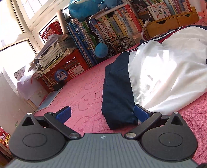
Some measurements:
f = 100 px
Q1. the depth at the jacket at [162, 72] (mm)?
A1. 151 mm.

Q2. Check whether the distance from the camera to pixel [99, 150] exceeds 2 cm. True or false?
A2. True.

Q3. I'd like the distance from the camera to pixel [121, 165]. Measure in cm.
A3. 3.6 cm.

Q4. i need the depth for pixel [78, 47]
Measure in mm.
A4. 465 mm.

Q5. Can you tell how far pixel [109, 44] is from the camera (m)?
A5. 0.487 m.

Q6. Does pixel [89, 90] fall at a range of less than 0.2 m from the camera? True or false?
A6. False.

